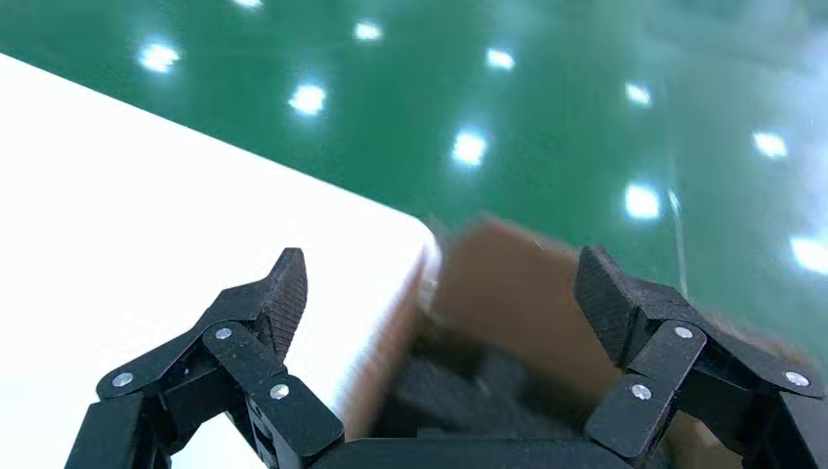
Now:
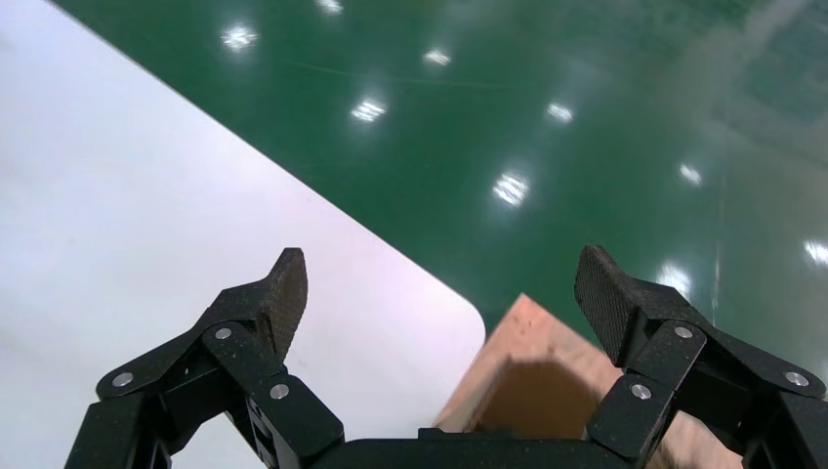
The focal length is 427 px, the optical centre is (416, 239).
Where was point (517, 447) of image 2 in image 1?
on the gripper
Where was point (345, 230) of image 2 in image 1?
[298, 198]
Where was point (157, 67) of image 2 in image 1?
[78, 76]
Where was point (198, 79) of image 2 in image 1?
[124, 81]
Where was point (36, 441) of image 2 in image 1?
out of view
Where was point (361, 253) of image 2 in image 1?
[319, 217]
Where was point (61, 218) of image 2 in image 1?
out of view
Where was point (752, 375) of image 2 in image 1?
on the gripper
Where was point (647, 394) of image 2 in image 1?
on the gripper
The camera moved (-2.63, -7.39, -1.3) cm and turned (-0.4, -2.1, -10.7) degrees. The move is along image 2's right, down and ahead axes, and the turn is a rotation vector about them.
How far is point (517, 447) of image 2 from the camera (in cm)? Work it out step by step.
In image 1: it moves with the camera, so can't triangulate
Depth by eye ~ 6.8 cm
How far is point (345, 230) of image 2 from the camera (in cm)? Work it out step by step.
In image 1: (298, 198)
Lens distortion: small
Without the rotation = (298, 198) rotated by (0.4, 2.1, 10.7) degrees = (324, 176)
Shift in y = 176 - 230 = -54 px
Pixels from centre = 176 - 239 = -63 px
Depth = (focal length * move down - pixels from centre * move ahead) / shift = (427 * (-7.39) - (-63) * (-1.3)) / (-54) = (-3155.53 - 81.9) / (-54) = -3237.43 / (-54) = 60.0 cm
